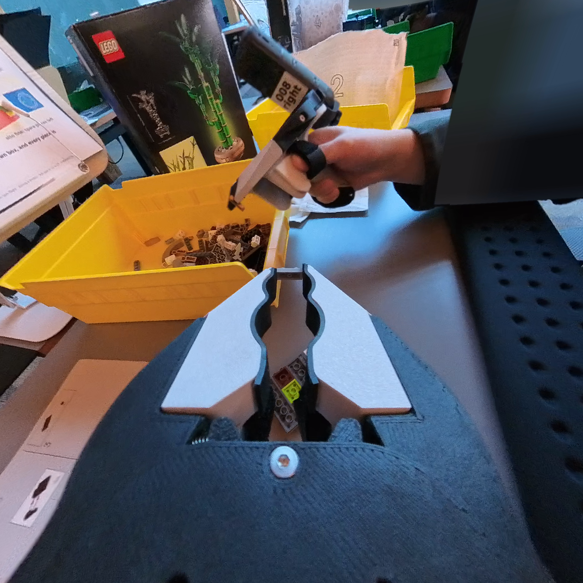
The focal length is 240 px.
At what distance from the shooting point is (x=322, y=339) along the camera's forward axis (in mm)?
84

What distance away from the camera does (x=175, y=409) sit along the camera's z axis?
6.4cm

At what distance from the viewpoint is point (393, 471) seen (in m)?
0.049

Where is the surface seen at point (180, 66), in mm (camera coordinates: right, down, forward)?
(-163, -330, 359)

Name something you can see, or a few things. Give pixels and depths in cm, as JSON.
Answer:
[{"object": "paper bag", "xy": [356, 73], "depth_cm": 49.4}, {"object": "partly built plate assembly", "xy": [288, 391], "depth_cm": 22.5}]

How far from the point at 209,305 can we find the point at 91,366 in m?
0.165

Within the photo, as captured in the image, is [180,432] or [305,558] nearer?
[305,558]

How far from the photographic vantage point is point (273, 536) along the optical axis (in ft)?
0.134

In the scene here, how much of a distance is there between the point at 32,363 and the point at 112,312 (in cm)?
13.8

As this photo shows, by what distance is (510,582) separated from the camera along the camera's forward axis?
0.120 ft

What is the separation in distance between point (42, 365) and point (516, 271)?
21.99 inches

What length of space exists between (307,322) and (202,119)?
0.451m

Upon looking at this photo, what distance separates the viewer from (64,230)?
1.074 feet

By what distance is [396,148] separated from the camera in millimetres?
289

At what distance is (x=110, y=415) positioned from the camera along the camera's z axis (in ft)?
0.206

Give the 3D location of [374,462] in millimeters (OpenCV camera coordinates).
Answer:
(17, 35, 50)

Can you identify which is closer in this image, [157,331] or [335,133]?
[335,133]

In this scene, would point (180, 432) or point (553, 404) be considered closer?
point (180, 432)
